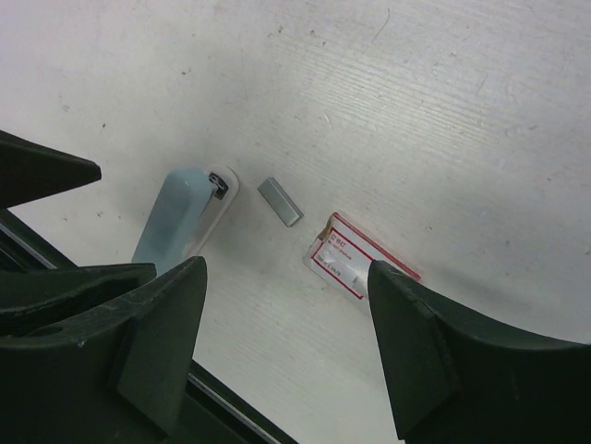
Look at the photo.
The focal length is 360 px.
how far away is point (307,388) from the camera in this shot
26.7 cm
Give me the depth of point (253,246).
27.2 cm
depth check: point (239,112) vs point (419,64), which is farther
Point (239,112)
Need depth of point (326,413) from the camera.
26.4 cm
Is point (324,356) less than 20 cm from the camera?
No
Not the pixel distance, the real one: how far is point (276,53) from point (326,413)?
25.8 cm
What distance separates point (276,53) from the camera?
24.7 cm
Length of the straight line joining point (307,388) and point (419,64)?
23.2 cm
